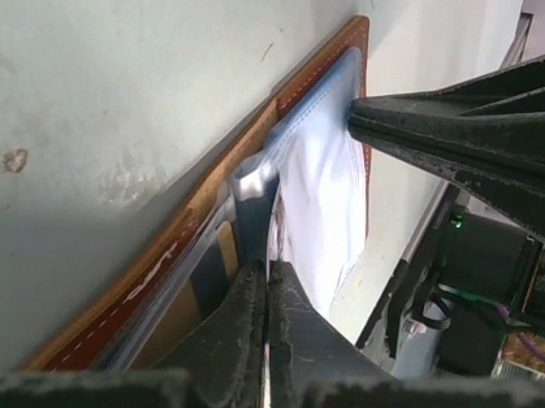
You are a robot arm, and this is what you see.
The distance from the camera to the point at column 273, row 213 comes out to fifteen centimetres.
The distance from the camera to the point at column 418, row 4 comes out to twenty-three centimetres.
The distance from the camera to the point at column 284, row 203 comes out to fifteen centimetres.
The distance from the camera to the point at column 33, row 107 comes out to eight centimetres.
